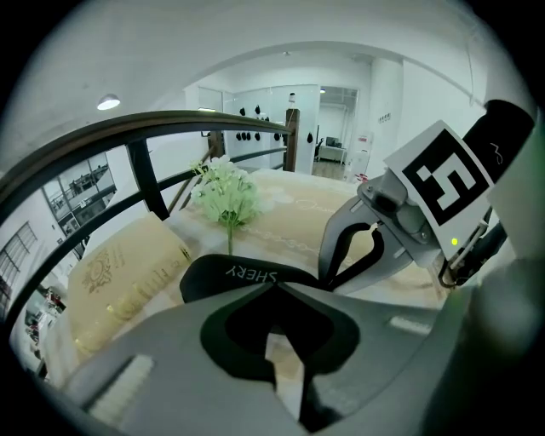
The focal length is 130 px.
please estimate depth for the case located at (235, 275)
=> Somewhere near 11.5 cm.
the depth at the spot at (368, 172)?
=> Approximately 183.0 cm.
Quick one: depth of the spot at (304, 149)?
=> 304.7 cm from the camera.
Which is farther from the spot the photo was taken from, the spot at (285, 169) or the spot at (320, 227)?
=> Looks like the spot at (285, 169).
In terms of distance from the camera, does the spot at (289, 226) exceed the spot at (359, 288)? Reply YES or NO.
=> YES
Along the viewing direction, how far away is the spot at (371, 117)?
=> 169.0 cm.
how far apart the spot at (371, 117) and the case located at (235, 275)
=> approx 319.3 cm
